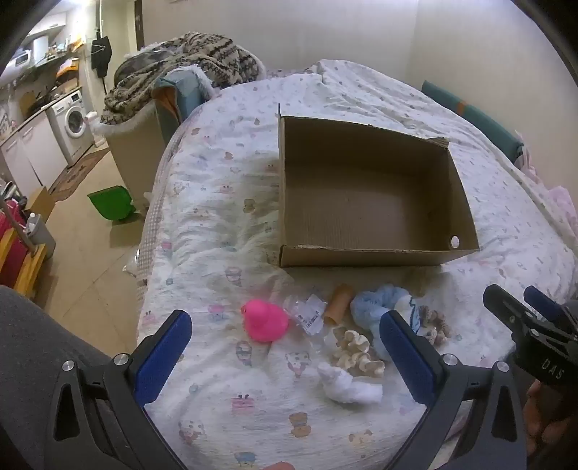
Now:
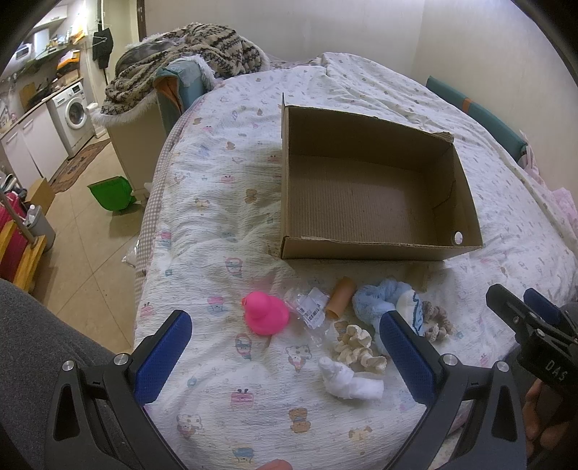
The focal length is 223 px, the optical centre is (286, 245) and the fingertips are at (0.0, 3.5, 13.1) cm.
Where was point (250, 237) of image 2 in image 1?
[249, 246]
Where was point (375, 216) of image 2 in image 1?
[372, 223]
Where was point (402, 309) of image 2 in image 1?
[400, 312]
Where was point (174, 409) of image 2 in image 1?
[176, 415]
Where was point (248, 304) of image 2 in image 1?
[248, 312]
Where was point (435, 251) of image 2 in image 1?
[432, 255]
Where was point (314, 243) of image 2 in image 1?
[311, 251]
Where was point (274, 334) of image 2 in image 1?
[274, 341]
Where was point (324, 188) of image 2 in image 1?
[321, 197]
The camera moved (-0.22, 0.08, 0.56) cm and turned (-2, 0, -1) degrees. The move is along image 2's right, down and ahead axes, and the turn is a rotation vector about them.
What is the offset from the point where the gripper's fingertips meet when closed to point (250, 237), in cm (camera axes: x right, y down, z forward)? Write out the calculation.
Match in image 1: (249, 246)
Lens distortion: small
Corrected for the turn = (249, 246) rotated by (2, 0, 1) degrees = (249, 238)
Shift in x = 249 - 250 = -1 px, too small to triangulate
Estimated depth: about 30.9 cm
Right of the camera = (x - centre x) * depth / focal length = (250 - 286) * 30.9 / 223 = -5.0 cm
Down from the camera = (y - centre y) * depth / focal length = (237 - 245) * 30.9 / 223 = -1.1 cm
Offset = (right, down, depth) - fingertips = (-5.0, -1.1, 30.9) - (0.0, 3.5, 13.1) = (-5.0, -4.6, 17.8) cm
Between the fingers? no
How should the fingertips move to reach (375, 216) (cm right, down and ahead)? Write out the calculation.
Match in image 1: (372, 223)
Lens distortion: small
Corrected for the turn = (372, 223) rotated by (2, 0, 1) degrees = (373, 217)
Shift in x = 373 - 375 = -2 px, too small to triangulate
Estimated depth: about 32.8 cm
Right of the camera: about 14.1 cm
Down from the camera: about -4.6 cm
Offset = (right, down, depth) - fingertips = (14.1, -4.6, 32.8) - (0.0, 3.5, 13.1) = (14.1, -8.1, 19.7) cm
Between the fingers? no
